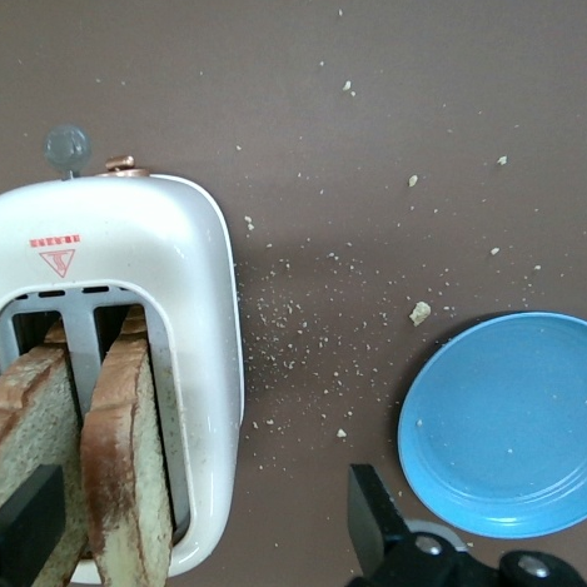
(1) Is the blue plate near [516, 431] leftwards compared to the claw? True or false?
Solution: False.
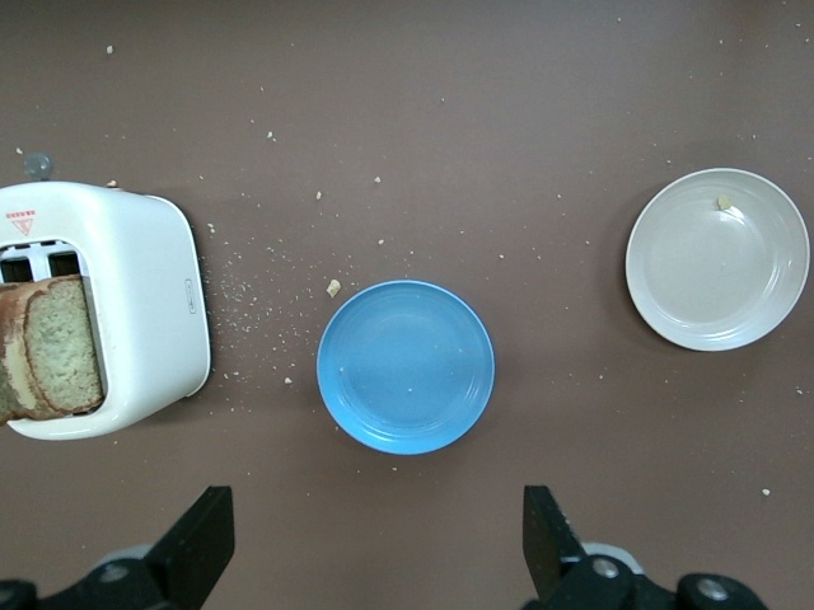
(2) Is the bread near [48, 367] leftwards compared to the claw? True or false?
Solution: True.
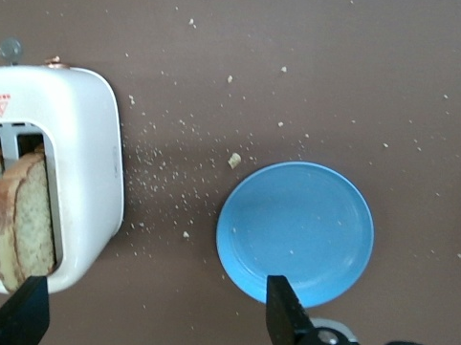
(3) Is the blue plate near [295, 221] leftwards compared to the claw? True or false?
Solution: False.
